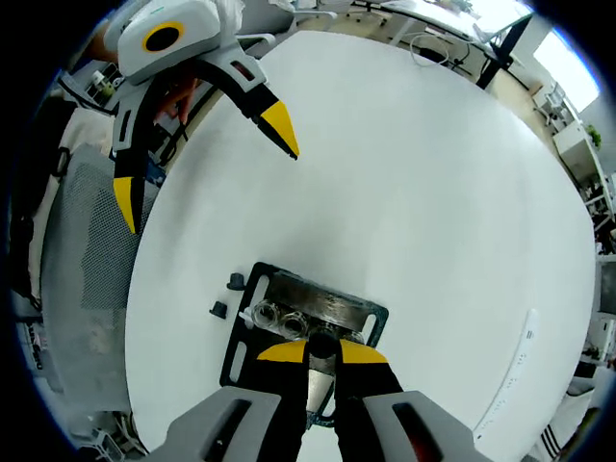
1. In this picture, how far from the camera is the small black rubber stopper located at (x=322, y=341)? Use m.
0.113 m
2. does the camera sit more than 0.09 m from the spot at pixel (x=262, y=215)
yes
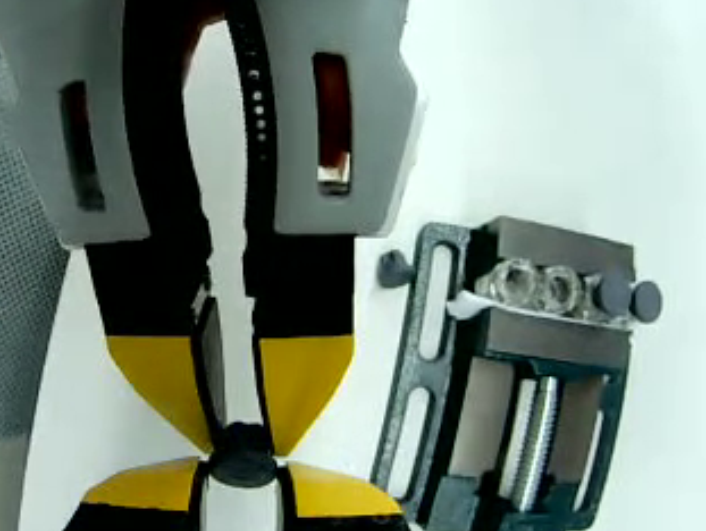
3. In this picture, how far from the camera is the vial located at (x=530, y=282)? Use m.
0.199 m
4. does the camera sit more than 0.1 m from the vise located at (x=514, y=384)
yes
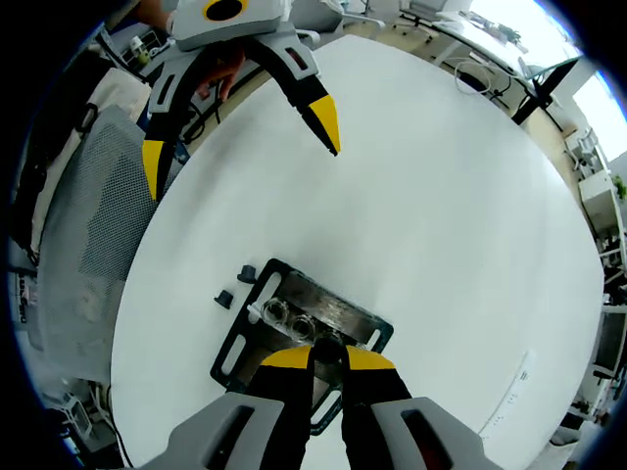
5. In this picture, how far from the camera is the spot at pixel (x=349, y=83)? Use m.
0.246 m
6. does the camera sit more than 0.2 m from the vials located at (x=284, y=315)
no
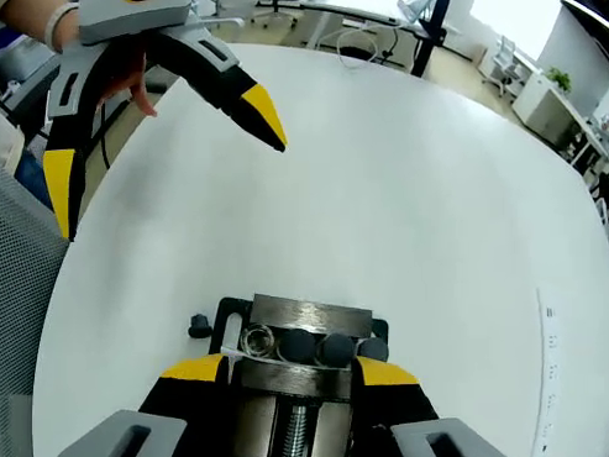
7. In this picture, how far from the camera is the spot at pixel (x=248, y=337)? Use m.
0.133 m
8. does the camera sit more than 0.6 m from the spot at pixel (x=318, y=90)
no
